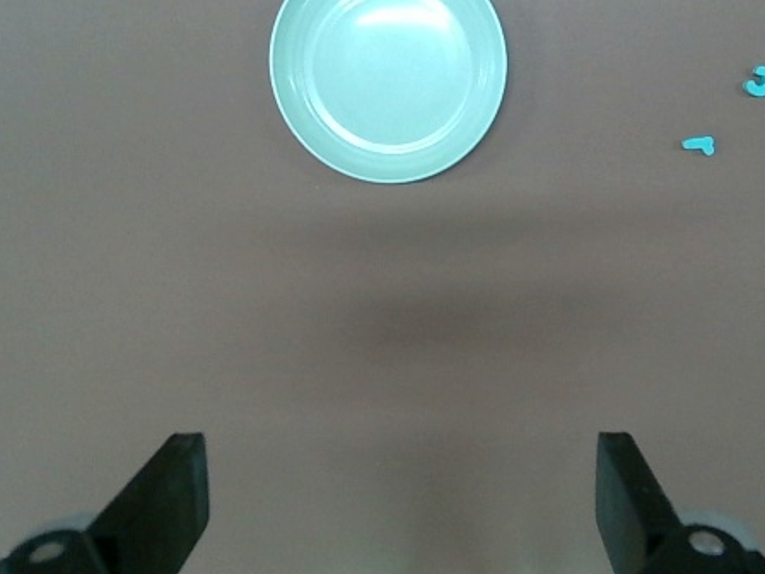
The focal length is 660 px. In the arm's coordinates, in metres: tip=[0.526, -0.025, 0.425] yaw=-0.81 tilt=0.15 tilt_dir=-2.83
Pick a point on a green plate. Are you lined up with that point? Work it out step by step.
Green plate: at (385, 43)
Where the gripper would land: (466, 157)
Gap right in the image ≈ -0.068 m
Gap up in the image ≈ 0.100 m
Image right, in the arm's axes = (cos(yaw), sin(yaw)) = (cos(-0.81), sin(-0.81)) = (0.689, -0.724)
Image up, in the arm's axes = (-sin(yaw), cos(yaw)) = (0.724, 0.689)
Move = gap right × image right + gap up × image up = -0.068 × (0.689, -0.724) + 0.100 × (0.724, 0.689) = (0.026, 0.118) m
Goal = tip + move = (0.526, -0.025) + (0.026, 0.118) = (0.552, 0.093) m
Distance to move = √(0.026² + 0.118²) = 0.121 m
Lined up (within 0.02 m)? 0.121 ≥ 0.02, so no
